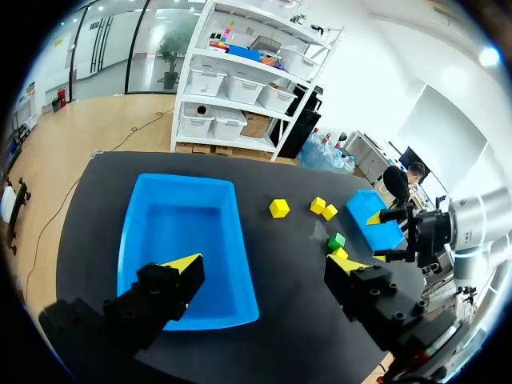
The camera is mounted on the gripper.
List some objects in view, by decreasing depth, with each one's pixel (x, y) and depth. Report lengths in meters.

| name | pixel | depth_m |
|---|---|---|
| plastic water bottle | [314, 138] | 1.882 |
| plastic water bottle | [350, 164] | 1.797 |
| white metal shelf | [265, 143] | 1.767 |
| cardboard box | [257, 126] | 1.629 |
| cardboard box | [219, 150] | 1.586 |
| cardboard box | [197, 148] | 1.482 |
| cardboard box | [186, 148] | 1.432 |
| clear plastic storage box | [228, 125] | 1.391 |
| white metal shelf | [222, 99] | 1.182 |
| white metal shelf | [266, 68] | 1.070 |
| blue plastic bin | [364, 204] | 0.470 |
| yellow cube | [328, 213] | 0.437 |
| yellow cube | [318, 204] | 0.428 |
| yellow cube | [279, 208] | 0.362 |
| green cube | [337, 241] | 0.362 |
| yellow cube | [340, 252] | 0.344 |
| blue plastic tray | [168, 218] | 0.267 |

